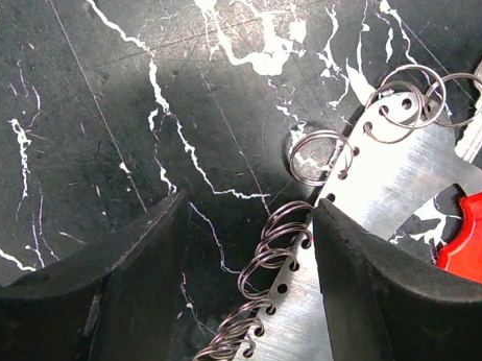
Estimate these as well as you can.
(1) Which half of the photo could be discarded by mistake without losing the red grip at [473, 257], right or left?
Solution: left
(2) If only the left half of the picture were blacked out, would the red grip be mostly blacked out too?
Solution: no
